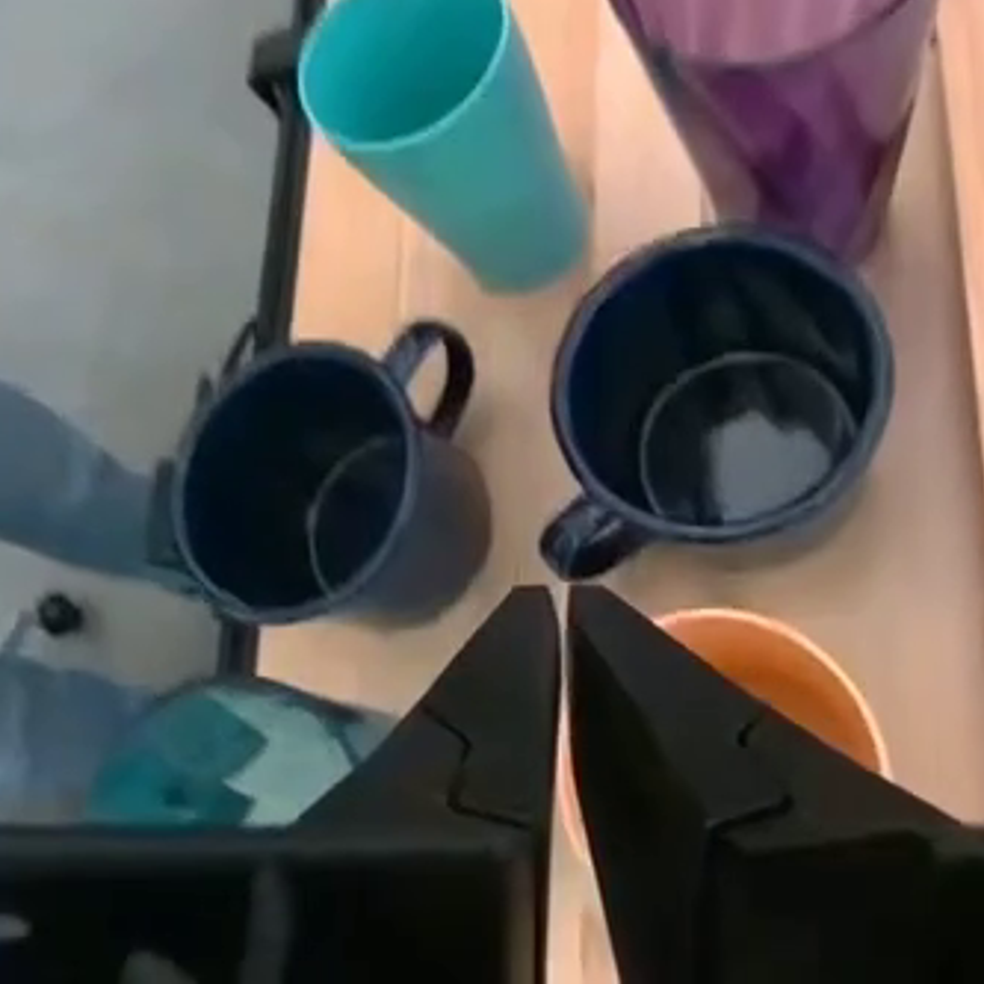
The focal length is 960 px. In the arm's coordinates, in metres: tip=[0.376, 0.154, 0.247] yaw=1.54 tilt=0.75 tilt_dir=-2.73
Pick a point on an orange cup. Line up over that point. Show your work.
Orange cup: pixel (754, 648)
Where the gripper would land: (775, 707)
Offset right in the picture ≈ 0.004 m
Offset up in the picture ≈ 0.011 m
Picture right, in the arm's axes = (cos(yaw), sin(yaw)) = (cos(1.54), sin(1.54)) = (0.031, 1.000)
Picture up, in the arm's axes = (-sin(yaw), cos(yaw)) = (-1.000, 0.031)
Move = offset right × picture right + offset up × picture up = 0.004 × (0.031, 1.000) + 0.011 × (-1.000, 0.031) = (-0.011, 0.004) m
Goal = tip + move = (0.376, 0.154) + (-0.011, 0.004) = (0.365, 0.158) m
Length of the move = √((-0.011)² + 0.004²) = 0.012 m
Already lined up (within 0.02 m)? 0.012 < 0.02, so yes
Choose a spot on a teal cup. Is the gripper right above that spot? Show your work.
Teal cup: pixel (418, 84)
Where the gripper would land: (775, 707)
Offset right in the picture ≈ -0.106 m
Offset up in the picture ≈ 0.231 m
Picture right, in the arm's axes = (cos(yaw), sin(yaw)) = (cos(1.54), sin(1.54)) = (0.031, 1.000)
Picture up, in the arm's axes = (-sin(yaw), cos(yaw)) = (-1.000, 0.031)
Move = offset right × picture right + offset up × picture up = -0.106 × (0.031, 1.000) + 0.231 × (-1.000, 0.031) = (-0.234, -0.099) m
Goal = tip + move = (0.376, 0.154) + (-0.234, -0.099) = (0.142, 0.055) m
Length of the move = √((-0.234)² + (-0.099)²) = 0.254 m
Lined up (within 0.02 m)? 0.254 ≥ 0.02, so no
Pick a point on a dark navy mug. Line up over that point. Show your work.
Dark navy mug: pixel (728, 359)
Where the gripper would land: (775, 707)
Offset right in the picture ≈ -0.009 m
Offset up in the picture ≈ 0.132 m
Picture right, in the arm's axes = (cos(yaw), sin(yaw)) = (cos(1.54), sin(1.54)) = (0.031, 1.000)
Picture up, in the arm's axes = (-sin(yaw), cos(yaw)) = (-1.000, 0.031)
Move = offset right × picture right + offset up × picture up = -0.009 × (0.031, 1.000) + 0.132 × (-1.000, 0.031) = (-0.132, -0.005) m
Goal = tip + move = (0.376, 0.154) + (-0.132, -0.005) = (0.244, 0.149) m
Length of the move = √((-0.132)² + (-0.005)²) = 0.132 m
Already lined up (within 0.02 m)? 0.132 ≥ 0.02, so no
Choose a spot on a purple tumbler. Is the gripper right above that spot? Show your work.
Purple tumbler: pixel (772, 10)
Where the gripper would land: (775, 707)
Offset right in the picture ≈ 0.025 m
Offset up in the picture ≈ 0.209 m
Picture right, in the arm's axes = (cos(yaw), sin(yaw)) = (cos(1.54), sin(1.54)) = (0.031, 1.000)
Picture up, in the arm's axes = (-sin(yaw), cos(yaw)) = (-1.000, 0.031)
Move = offset right × picture right + offset up × picture up = 0.025 × (0.031, 1.000) + 0.209 × (-1.000, 0.031) = (-0.208, 0.031) m
Goal = tip + move = (0.376, 0.154) + (-0.208, 0.031) = (0.168, 0.185) m
Length of the move = √((-0.208)² + 0.031²) = 0.210 m
Lined up (within 0.02 m)? 0.210 ≥ 0.02, so no
